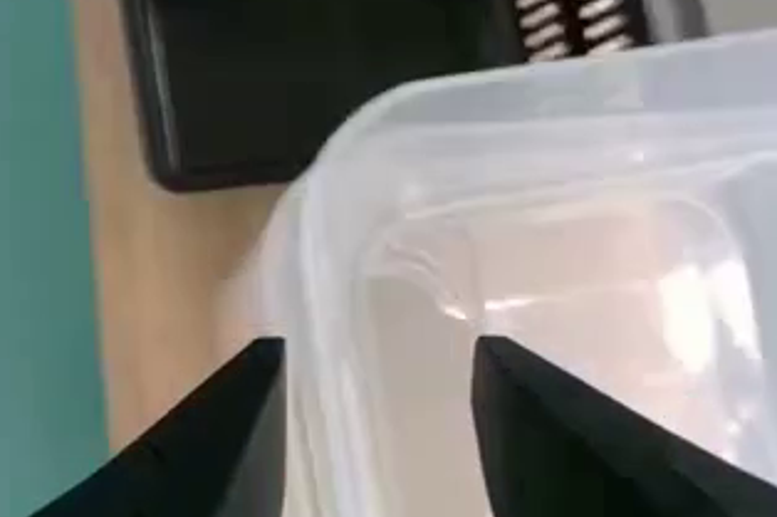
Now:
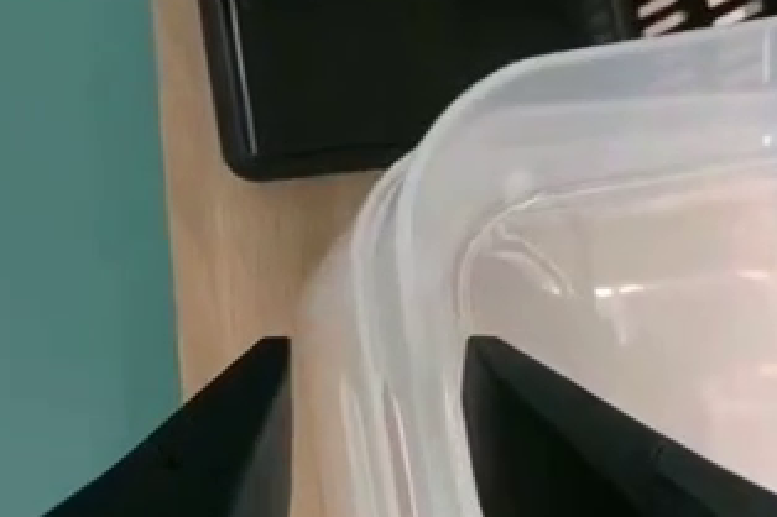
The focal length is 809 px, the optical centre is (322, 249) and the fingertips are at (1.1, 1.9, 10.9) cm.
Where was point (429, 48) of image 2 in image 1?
[336, 71]
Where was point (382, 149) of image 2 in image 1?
[285, 165]
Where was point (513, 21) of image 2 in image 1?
[413, 46]
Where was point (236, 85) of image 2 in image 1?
[157, 103]
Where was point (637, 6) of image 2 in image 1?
[523, 35]
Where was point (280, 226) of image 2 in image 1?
[197, 237]
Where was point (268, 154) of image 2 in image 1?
[186, 168]
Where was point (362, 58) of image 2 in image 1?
[274, 79]
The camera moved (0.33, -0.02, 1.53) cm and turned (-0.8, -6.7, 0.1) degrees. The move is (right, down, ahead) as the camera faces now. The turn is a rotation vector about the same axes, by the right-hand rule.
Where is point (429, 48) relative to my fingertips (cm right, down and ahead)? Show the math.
Match in image 1: (336, 71)
Lens distortion: small
Corrected for the turn = (336, 71) rotated by (0.8, 6.7, -0.1) degrees = (431, 57)
Disparity in y = 57 - 48 = 9 px, too small to triangulate
Depth by eye: about 25.7 cm
Right of the camera = (x - centre x) * depth / focal length = (429 - 322) * 25.7 / 809 = 3.4 cm
Down from the camera = (y - centre y) * depth / focal length = (48 - 249) * 25.7 / 809 = -6.4 cm
From the fingertips = (right, down, depth) - fingertips = (3.4, -6.4, 25.7) - (1.1, 1.9, 10.9) = (2.3, -8.3, 14.8) cm
Between the fingers? no
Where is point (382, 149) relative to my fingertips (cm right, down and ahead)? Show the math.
Match in image 1: (285, 165)
Lens distortion: small
Corrected for the turn = (285, 165) rotated by (0.8, 6.7, -0.1) degrees = (380, 153)
Disparity in y = 153 - 149 = 4 px, too small to triangulate
Depth by eye: about 23.7 cm
Right of the camera = (x - centre x) * depth / focal length = (382 - 322) * 23.7 / 809 = 1.8 cm
Down from the camera = (y - centre y) * depth / focal length = (149 - 249) * 23.7 / 809 = -2.9 cm
From the fingertips = (right, down, depth) - fingertips = (1.8, -2.9, 23.7) - (1.1, 1.9, 10.9) = (0.7, -4.8, 12.8) cm
Between the fingers? no
